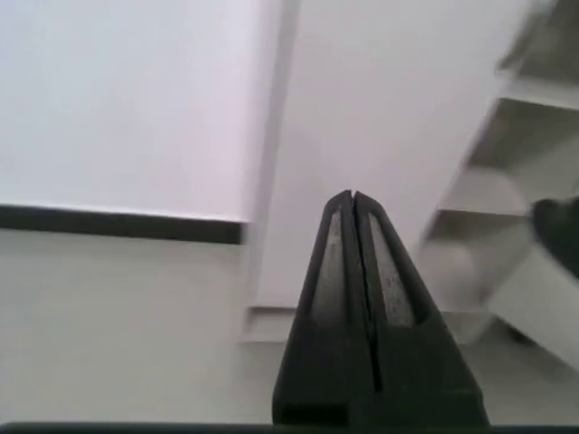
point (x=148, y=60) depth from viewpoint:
52.8 cm
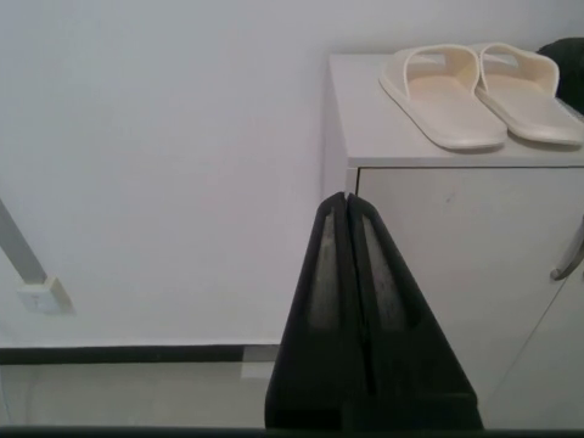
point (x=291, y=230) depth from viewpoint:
61.7 cm
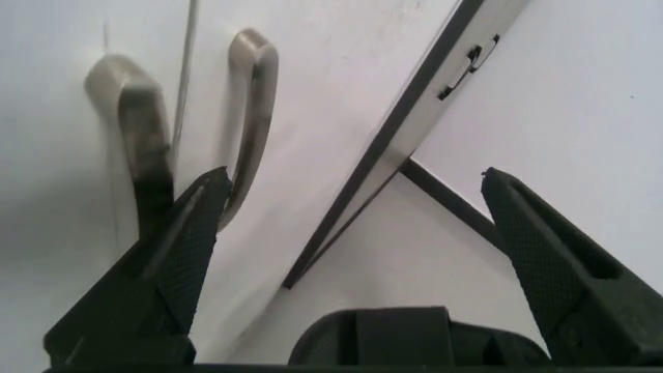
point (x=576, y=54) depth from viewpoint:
78.7 cm
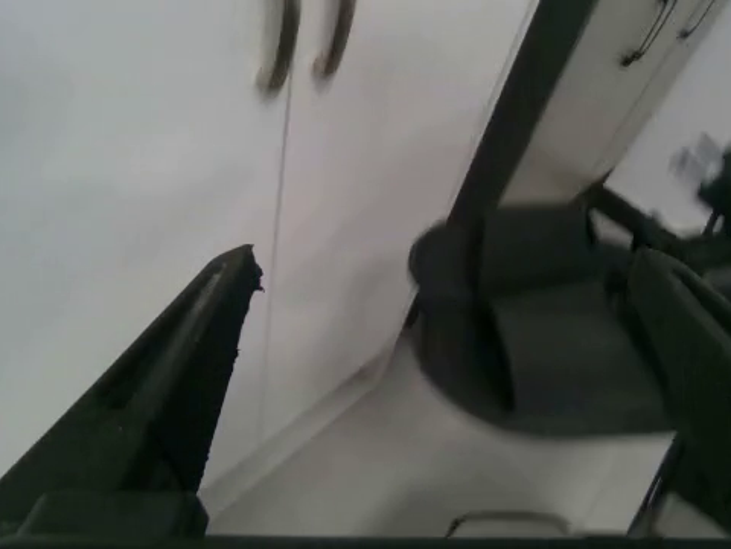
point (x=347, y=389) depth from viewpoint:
40.8 cm
